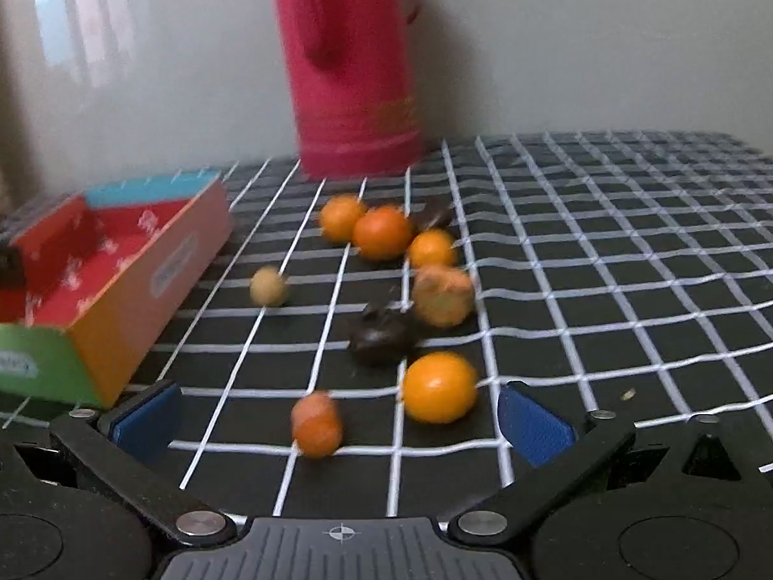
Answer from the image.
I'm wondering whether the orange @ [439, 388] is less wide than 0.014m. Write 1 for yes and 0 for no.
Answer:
0
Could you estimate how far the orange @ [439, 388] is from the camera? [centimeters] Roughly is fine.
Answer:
19cm
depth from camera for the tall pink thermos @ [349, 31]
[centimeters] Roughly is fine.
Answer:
44cm
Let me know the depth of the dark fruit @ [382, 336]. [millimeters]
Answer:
243mm
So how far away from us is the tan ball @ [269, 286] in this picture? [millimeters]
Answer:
302mm
